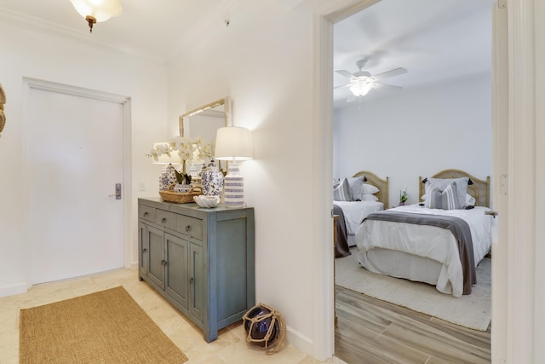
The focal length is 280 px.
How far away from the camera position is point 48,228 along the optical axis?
9.71 ft

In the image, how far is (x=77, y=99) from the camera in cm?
310

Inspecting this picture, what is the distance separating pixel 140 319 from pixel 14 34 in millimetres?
2899

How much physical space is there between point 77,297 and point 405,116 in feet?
17.8

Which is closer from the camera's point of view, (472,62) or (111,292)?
(111,292)

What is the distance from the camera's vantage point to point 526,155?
1.05 metres

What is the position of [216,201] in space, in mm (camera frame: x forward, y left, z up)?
(2152, 432, -152)

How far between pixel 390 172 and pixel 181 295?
14.6ft

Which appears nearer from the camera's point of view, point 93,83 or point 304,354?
point 304,354

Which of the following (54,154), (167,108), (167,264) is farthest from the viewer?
(167,108)

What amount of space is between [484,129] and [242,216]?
4.15 m

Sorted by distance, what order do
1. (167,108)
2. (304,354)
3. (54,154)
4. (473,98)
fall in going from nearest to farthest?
(304,354)
(54,154)
(167,108)
(473,98)

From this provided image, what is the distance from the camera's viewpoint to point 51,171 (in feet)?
9.71

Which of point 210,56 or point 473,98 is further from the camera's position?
point 473,98

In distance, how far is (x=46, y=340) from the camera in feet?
6.29

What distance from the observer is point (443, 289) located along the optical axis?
2670 mm

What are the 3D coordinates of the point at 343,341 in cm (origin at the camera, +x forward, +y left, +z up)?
(194, -50, -111)

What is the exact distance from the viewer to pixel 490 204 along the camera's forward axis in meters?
4.14

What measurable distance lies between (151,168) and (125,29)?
5.00ft

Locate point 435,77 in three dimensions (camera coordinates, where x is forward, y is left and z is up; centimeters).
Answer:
(420, -246, 158)

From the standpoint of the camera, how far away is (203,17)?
263cm

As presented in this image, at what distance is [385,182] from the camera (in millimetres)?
5383

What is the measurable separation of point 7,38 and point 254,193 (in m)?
2.80
